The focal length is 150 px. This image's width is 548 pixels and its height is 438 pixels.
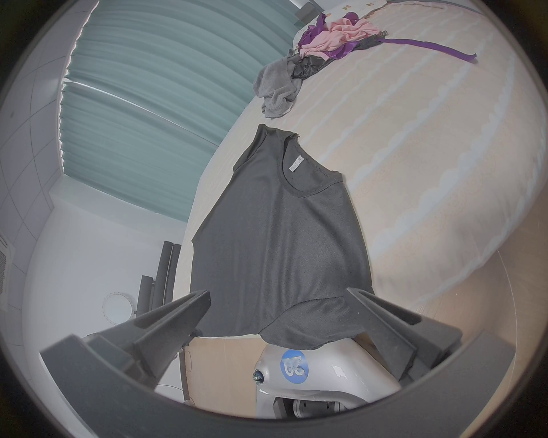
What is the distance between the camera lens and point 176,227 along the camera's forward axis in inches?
93.06

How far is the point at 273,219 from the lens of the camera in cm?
25.6

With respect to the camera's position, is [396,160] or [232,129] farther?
[232,129]

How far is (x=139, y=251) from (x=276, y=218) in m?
2.653

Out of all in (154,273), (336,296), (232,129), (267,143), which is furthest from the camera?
(154,273)

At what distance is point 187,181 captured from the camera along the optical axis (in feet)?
6.242

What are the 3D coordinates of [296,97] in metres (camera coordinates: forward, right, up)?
(0.373, 0.067, 0.370)

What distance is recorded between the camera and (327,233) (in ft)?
0.555

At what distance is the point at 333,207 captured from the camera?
17.4 centimetres

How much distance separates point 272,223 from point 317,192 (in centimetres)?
9.5

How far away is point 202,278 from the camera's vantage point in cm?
43.2

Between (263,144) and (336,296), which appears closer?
(336,296)

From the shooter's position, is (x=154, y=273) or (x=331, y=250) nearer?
(x=331, y=250)

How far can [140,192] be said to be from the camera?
5.881ft

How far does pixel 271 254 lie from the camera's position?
9.08 inches

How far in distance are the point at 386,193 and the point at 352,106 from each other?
17.8 cm

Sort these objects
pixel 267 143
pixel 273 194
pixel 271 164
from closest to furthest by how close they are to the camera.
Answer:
1. pixel 273 194
2. pixel 271 164
3. pixel 267 143

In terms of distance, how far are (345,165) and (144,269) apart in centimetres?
274.0

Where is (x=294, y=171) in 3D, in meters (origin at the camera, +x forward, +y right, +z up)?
(0.257, 0.036, 0.084)

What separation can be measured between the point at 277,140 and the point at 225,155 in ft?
2.010

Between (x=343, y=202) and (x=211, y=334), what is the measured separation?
0.416 m

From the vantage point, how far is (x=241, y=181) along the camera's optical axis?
0.422 metres

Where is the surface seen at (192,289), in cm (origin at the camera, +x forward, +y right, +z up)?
(49.3, -31.5, -27.2)
